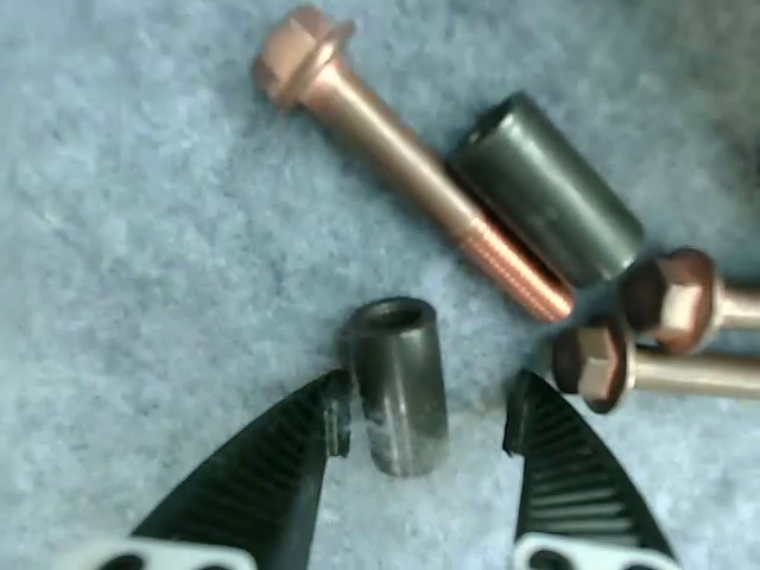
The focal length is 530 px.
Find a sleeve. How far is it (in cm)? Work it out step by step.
Location: (399, 387)
Edge pixels: (387, 298), (407, 476)
Apparent size = √((407 - 387)² + (476 - 298)²) = 179 px
Physical size ≈ 3.8 cm
Distance = focal length × physical size / apparent size = 530 × 3.8 / 179 = 11.3 cm
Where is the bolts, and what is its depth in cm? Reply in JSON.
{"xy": [404, 178], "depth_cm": 9.6}
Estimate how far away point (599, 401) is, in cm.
11.0
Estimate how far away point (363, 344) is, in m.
0.10
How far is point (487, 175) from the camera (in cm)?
9.1
